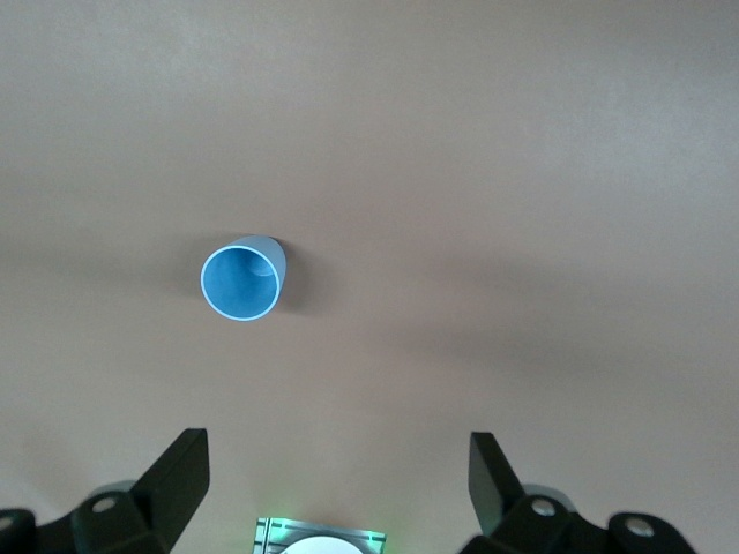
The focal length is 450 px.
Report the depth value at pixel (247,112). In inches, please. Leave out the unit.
19.2
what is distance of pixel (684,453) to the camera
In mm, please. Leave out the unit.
620
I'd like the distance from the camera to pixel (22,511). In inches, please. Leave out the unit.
4.2
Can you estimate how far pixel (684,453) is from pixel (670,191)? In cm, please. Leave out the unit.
37.3
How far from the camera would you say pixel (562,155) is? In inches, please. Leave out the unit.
19.8
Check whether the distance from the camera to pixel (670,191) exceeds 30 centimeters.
yes
